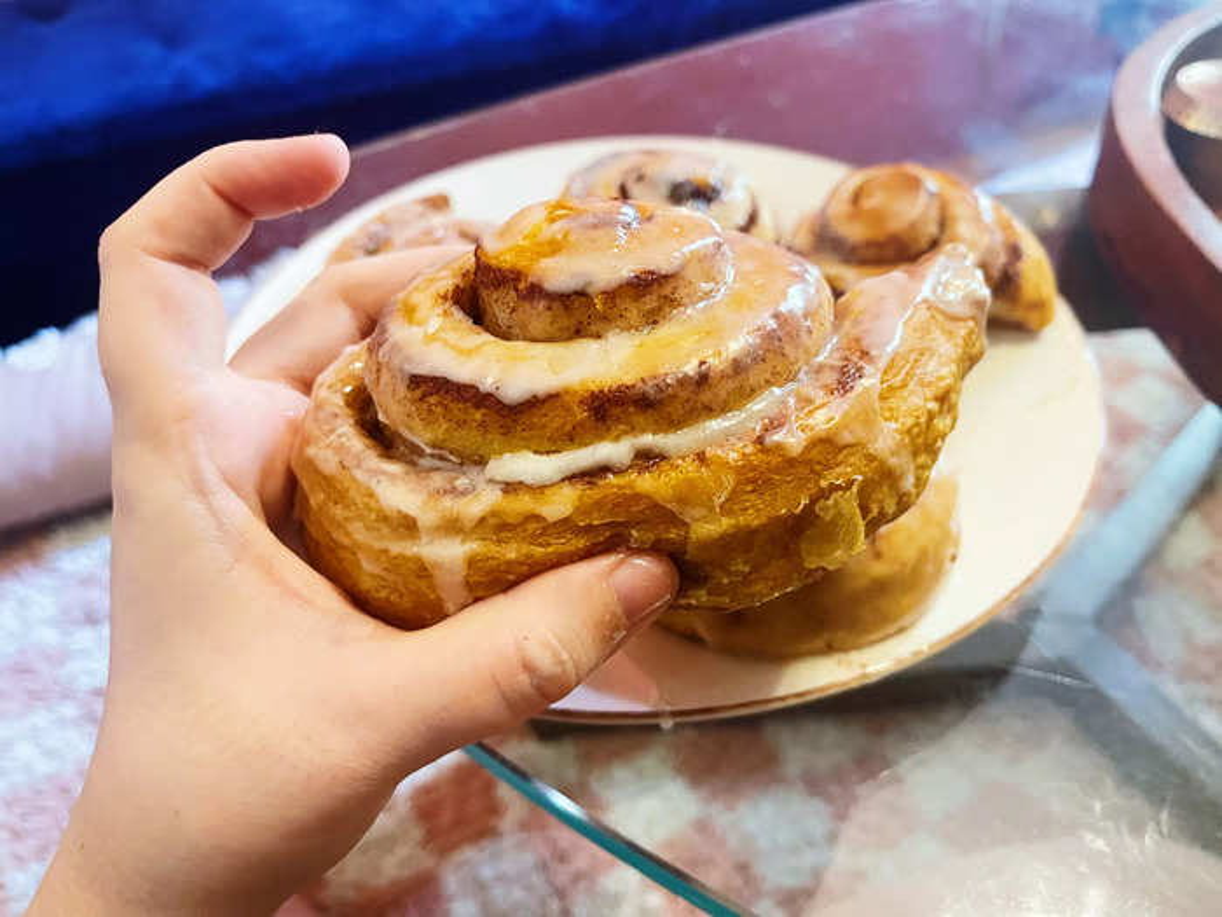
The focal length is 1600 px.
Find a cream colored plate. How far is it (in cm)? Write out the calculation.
Location: (985, 451)
Opposite edges: (329, 227), (1041, 563)
Span in the image = sqrt((1041 - 329)**2 + (563 - 227)**2) = 787 px
Physical span ~ 22.7 cm
Distance = focal length * physical span / span in the image = 1600 * 22.7 / 787 = 46.1 cm
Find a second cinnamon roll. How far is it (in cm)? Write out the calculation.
Location: (927, 226)
Opposite edges: (812, 212), (1050, 271)
Span in the image = sqrt((1050 - 812)**2 + (271 - 212)**2) = 245 px
Physical span ~ 7.9 cm
Distance = focal length * physical span / span in the image = 1600 * 7.9 / 245 = 51.6 cm
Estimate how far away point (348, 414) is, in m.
0.371
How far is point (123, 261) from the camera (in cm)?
38.1
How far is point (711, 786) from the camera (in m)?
0.418
